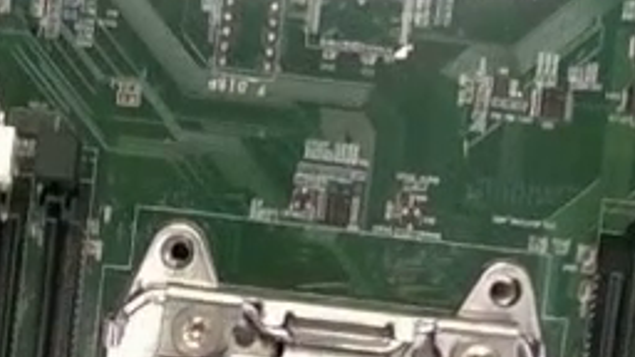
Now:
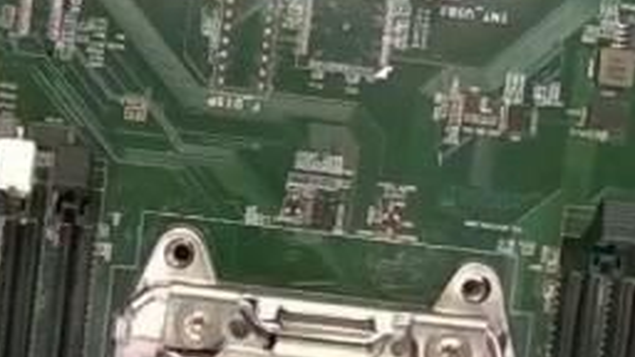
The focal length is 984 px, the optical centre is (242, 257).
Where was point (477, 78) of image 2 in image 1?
[506, 58]
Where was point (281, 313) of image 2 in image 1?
[289, 319]
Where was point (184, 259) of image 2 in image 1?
[182, 258]
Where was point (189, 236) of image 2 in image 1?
[188, 233]
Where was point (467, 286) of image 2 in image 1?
[496, 288]
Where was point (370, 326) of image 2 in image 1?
[389, 332]
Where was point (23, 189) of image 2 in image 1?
[3, 181]
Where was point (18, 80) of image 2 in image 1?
out of view
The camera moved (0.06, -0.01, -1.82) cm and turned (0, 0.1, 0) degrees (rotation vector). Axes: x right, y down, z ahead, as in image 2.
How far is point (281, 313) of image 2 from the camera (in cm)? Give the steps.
Match in image 1: (289, 319)
Lens distortion: small
Without the rotation = (289, 319) rotated by (0, -0.1, 0) degrees = (287, 319)
Shift in x = 287 - 281 = 6 px, too small to triangulate
Depth by eye: about 18.2 cm
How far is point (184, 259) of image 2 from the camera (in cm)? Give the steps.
Match in image 1: (182, 258)
Lens distortion: small
Without the rotation = (182, 258) rotated by (0, -0.1, 0) degrees = (180, 258)
Shift in x = 180 - 184 = -4 px, too small to triangulate
Depth by eye: about 18.8 cm
